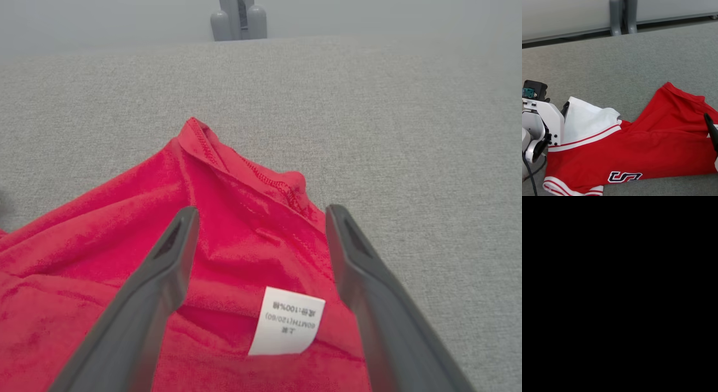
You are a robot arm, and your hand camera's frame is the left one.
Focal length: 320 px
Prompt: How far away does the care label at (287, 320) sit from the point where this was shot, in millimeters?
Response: 135

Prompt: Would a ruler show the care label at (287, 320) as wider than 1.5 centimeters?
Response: yep

